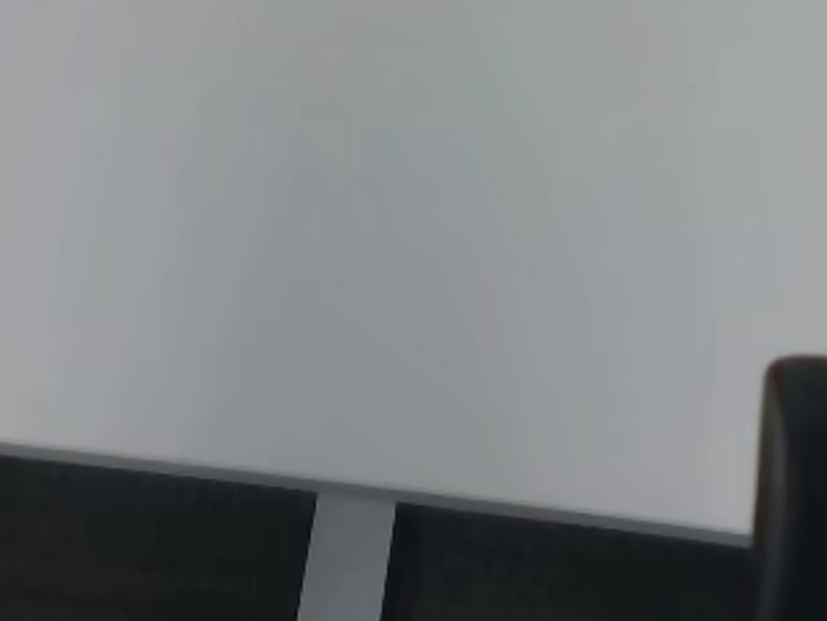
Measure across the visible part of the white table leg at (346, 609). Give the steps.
Real span ≈ 6.6 cm
Edges: (301, 603), (379, 614)
Span in the image = √((379 - 301)² + (614 - 603)²) = 79 px
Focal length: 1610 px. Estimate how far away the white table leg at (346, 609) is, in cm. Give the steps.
Depth = focal length · real span / span in the image = 1610 · 6.6 / 79 = 134.5 cm
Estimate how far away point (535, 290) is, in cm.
49.9
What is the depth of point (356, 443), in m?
0.478
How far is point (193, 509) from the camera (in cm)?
140.5
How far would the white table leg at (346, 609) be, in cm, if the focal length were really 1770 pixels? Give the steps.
Depth = focal length · real span / span in the image = 1770 · 6.6 / 79 = 147.9 cm
